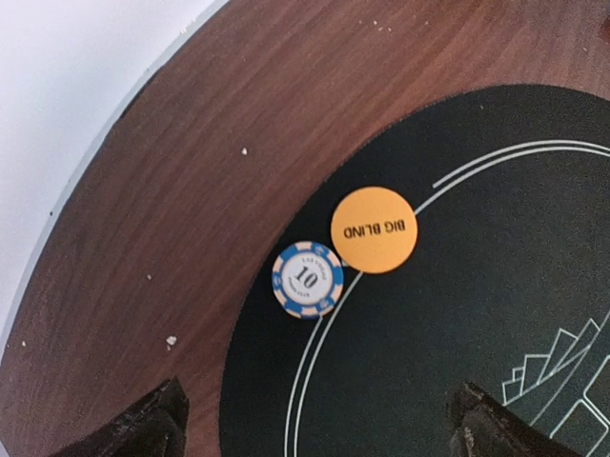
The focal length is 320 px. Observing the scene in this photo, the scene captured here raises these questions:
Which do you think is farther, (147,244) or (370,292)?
(147,244)

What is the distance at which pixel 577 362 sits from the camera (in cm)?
14.5

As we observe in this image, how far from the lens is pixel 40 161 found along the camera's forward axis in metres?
0.217

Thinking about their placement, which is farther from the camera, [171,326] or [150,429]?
[171,326]

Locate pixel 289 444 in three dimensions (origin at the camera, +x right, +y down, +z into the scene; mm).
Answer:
(-15, 128, 171)

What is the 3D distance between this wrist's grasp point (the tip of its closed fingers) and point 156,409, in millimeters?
49

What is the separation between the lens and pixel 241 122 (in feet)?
0.699

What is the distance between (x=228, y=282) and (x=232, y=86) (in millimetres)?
146

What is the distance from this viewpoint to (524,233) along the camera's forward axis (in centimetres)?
16.5

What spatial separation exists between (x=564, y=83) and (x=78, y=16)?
1.255 ft

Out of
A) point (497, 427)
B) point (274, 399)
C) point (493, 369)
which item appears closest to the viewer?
point (497, 427)

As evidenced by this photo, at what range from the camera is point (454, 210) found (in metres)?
0.175

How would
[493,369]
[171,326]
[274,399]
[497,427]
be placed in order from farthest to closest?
1. [171,326]
2. [274,399]
3. [493,369]
4. [497,427]

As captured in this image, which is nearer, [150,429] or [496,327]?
[150,429]

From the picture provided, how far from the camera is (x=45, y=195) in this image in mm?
238

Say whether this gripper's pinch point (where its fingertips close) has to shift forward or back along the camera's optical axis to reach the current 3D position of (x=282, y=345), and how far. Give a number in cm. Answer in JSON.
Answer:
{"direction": "forward", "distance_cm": 8.9}

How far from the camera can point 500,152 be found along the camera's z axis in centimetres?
17.5

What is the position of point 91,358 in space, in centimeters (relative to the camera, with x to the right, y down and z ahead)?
(-18.4, 10.0, 21.0)

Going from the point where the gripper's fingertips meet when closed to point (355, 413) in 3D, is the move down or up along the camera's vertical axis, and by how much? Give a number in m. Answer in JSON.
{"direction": "down", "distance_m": 0.049}

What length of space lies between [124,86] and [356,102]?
0.214m

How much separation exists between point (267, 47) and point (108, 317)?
0.247 metres

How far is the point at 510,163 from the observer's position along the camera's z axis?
173mm

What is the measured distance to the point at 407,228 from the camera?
17.5cm

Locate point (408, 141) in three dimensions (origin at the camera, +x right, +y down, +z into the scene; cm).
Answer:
(5.9, -6.0, 18.6)

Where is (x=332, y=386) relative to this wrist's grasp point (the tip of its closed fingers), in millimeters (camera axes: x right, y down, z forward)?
(10, 33, 80)

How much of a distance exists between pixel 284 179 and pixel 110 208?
0.150 meters

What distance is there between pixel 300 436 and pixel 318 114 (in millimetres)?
206
